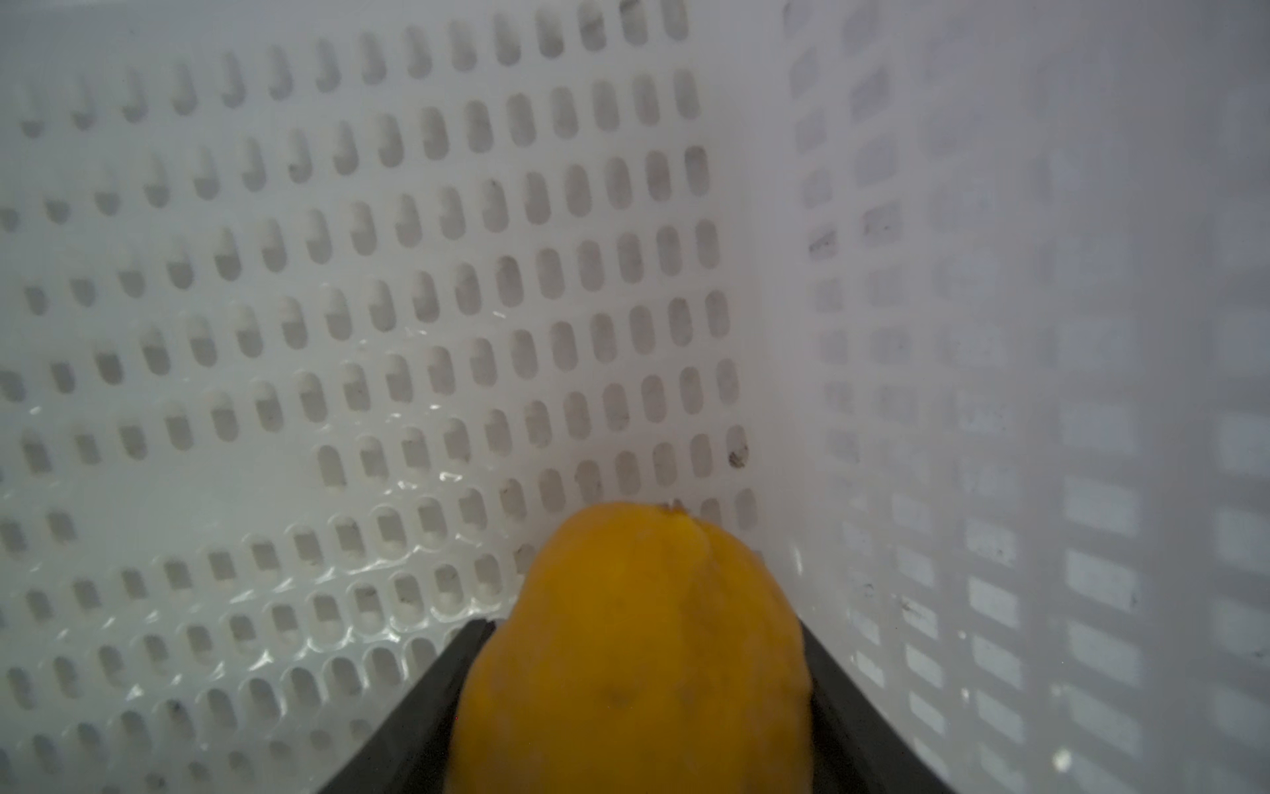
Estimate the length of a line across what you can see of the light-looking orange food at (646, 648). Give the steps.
Real size ≈ 5.2 cm
Edge pixels: (483, 648), (804, 648)
Apparent size = 804 − 483 = 321 px
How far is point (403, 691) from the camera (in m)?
0.111
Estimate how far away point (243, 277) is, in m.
0.098
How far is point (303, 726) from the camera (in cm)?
11.0
